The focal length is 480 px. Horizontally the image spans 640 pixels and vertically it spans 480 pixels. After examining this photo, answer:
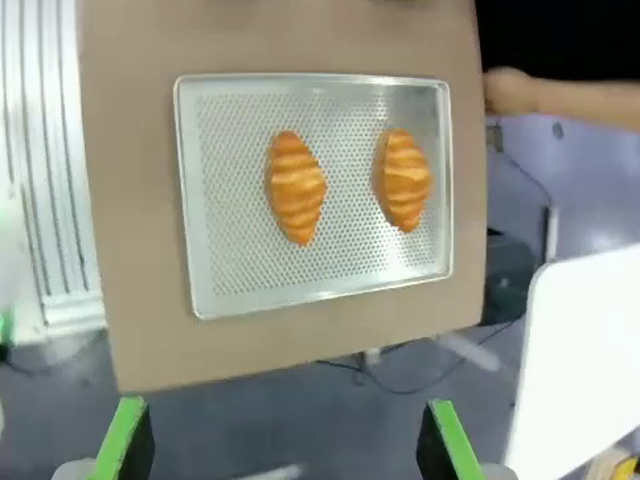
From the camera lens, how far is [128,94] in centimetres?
53.0

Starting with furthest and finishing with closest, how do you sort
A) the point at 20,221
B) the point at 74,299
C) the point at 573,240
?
the point at 573,240 > the point at 74,299 > the point at 20,221

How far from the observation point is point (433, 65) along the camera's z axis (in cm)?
69.4

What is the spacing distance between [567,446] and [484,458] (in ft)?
4.475

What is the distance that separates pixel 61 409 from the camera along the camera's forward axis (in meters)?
1.370

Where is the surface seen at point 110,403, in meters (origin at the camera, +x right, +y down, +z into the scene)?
(-0.706, 0.550, 1.442)

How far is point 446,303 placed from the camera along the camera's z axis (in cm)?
76.7

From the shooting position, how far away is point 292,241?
62.5 cm

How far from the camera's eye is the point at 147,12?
0.523 m

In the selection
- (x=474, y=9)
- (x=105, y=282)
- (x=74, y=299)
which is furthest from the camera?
(x=474, y=9)

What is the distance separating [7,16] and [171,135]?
0.353 metres

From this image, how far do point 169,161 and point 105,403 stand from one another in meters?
1.210

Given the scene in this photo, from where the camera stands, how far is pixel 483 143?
75.3 centimetres

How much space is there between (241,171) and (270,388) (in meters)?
1.233

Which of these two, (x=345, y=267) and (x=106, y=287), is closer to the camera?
(x=106, y=287)

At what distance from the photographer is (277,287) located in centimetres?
64.0

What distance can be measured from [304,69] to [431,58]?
0.700 ft

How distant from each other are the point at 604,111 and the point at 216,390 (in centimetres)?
143.5

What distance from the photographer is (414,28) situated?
673 mm

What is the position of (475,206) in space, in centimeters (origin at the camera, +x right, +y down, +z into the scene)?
(25.6, -5.6, 76.2)

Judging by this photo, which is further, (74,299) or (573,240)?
(573,240)

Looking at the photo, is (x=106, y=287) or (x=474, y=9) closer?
(x=106, y=287)

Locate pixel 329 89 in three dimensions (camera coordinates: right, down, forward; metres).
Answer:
(0.015, -0.205, 0.631)
